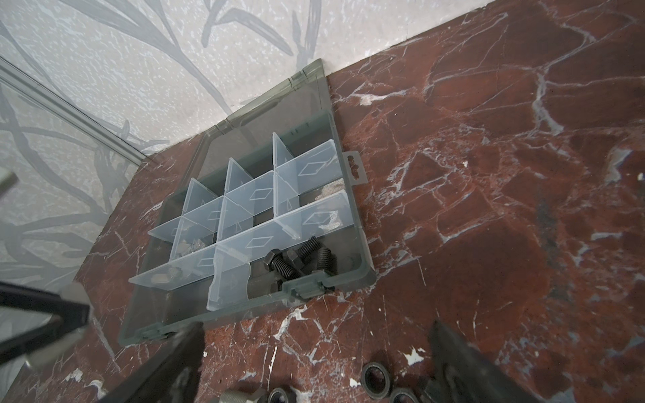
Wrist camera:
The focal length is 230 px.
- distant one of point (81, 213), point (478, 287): Point (81, 213).
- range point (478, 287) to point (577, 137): 144mm.
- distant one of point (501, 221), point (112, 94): Point (112, 94).
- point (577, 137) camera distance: 185mm.
